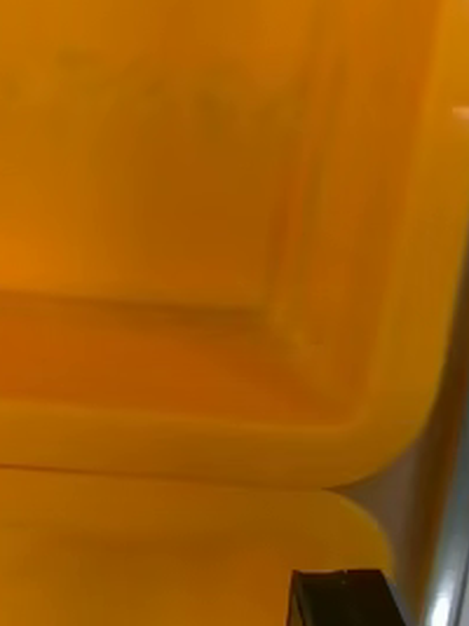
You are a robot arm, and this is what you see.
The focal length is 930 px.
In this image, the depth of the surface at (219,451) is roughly 8.6 inches.
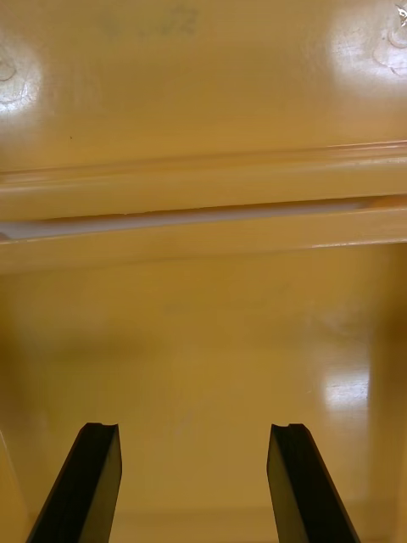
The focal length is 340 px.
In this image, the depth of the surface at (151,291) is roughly 8.3 inches.
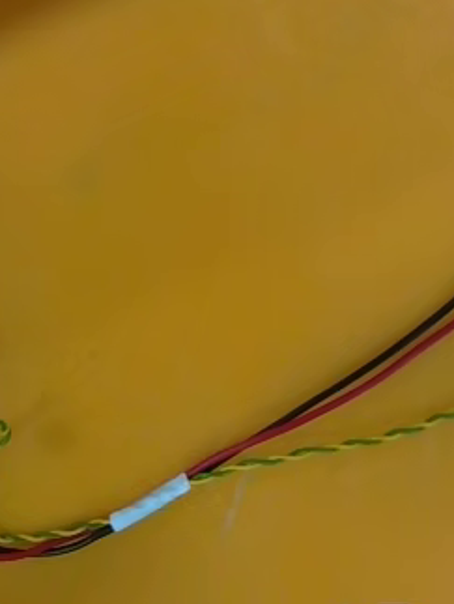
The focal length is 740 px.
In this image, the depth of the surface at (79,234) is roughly 6.7 inches.
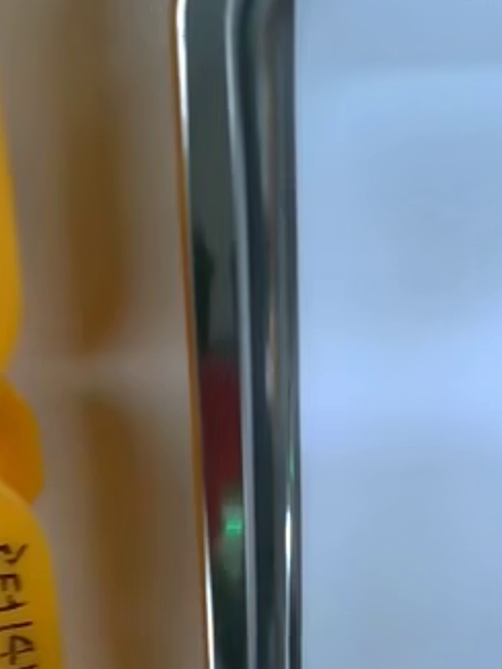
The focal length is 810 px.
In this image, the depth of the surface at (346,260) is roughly 7.9 inches.
